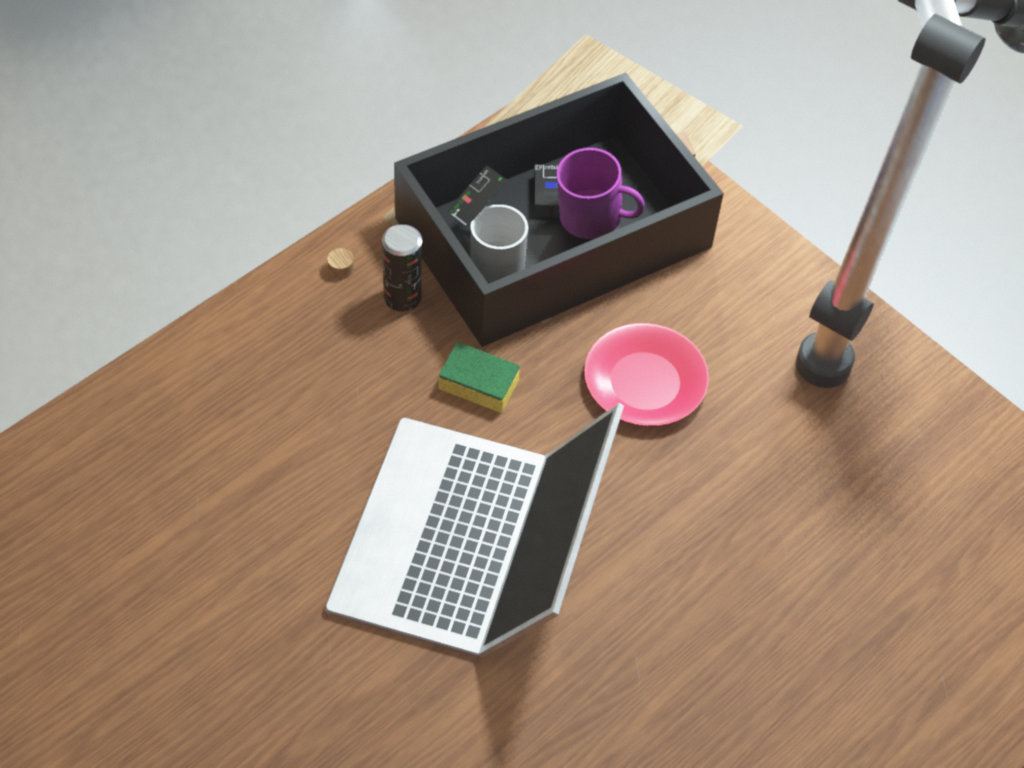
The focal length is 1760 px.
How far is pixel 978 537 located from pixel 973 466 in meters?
0.11

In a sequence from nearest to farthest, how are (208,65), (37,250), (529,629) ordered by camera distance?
(529,629) → (37,250) → (208,65)

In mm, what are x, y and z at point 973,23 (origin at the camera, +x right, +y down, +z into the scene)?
(975, -762, 3719)

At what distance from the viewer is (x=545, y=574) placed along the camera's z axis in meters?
2.08

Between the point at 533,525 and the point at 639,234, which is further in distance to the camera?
the point at 639,234

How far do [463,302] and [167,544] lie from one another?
521mm

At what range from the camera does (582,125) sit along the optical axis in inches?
101.82

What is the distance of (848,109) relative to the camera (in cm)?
356.2

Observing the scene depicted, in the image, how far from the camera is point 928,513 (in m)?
2.30

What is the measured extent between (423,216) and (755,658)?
29.60 inches

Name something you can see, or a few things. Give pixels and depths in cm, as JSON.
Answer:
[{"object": "plate", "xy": [647, 373], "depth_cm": 240.4}, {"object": "card", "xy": [477, 196], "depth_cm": 245.5}]

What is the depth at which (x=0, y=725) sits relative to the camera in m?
2.08

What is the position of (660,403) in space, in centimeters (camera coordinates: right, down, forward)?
(20.1, 2.6, 237.7)

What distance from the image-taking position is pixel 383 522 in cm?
224.6

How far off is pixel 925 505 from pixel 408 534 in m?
0.68

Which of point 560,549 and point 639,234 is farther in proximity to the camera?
point 639,234

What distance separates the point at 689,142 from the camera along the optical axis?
2.62 metres

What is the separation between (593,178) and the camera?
2516 millimetres
